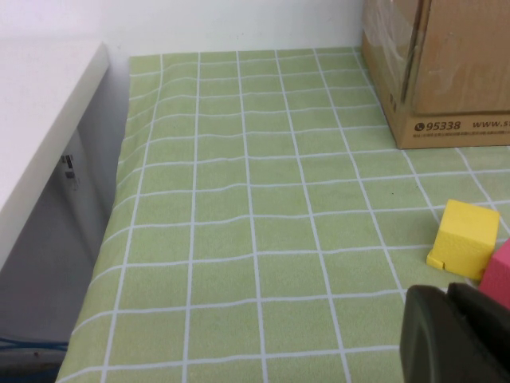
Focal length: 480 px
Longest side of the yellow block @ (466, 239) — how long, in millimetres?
50 mm

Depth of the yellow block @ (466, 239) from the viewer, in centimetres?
32.3 cm

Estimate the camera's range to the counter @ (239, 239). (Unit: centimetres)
37.9 cm

